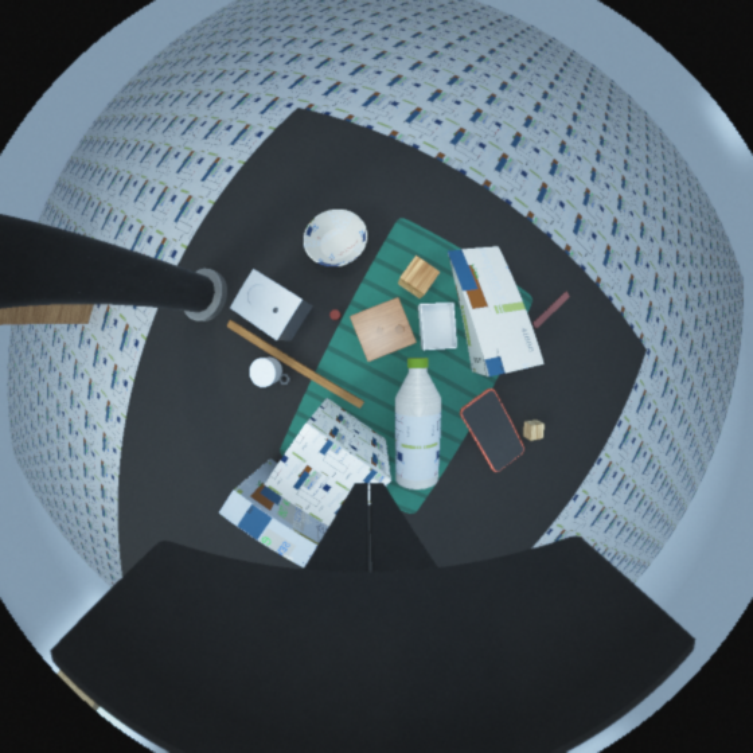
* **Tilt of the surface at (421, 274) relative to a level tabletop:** 0°
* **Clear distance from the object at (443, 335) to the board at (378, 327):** 1 centimetre
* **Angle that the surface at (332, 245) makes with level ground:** 0°
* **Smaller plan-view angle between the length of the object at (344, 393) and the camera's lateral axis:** 31°
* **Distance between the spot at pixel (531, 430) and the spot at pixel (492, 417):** 8 centimetres
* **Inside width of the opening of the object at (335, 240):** 9 centimetres
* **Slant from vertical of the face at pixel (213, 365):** 90°
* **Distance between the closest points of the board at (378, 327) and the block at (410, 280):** 2 centimetres
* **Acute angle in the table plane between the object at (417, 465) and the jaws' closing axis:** 89°
